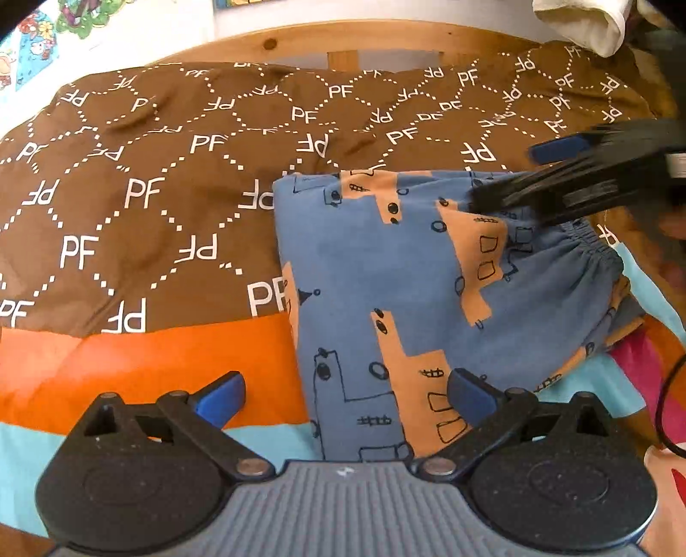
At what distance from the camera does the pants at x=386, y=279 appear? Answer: 6.8 inches
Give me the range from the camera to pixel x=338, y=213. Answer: 7.6 inches
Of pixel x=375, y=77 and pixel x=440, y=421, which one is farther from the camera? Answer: Pixel x=375, y=77
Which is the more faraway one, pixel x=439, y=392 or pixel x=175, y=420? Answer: Pixel x=439, y=392
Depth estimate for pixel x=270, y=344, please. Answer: 7.0 inches
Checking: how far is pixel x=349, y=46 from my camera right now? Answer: 14.6 inches
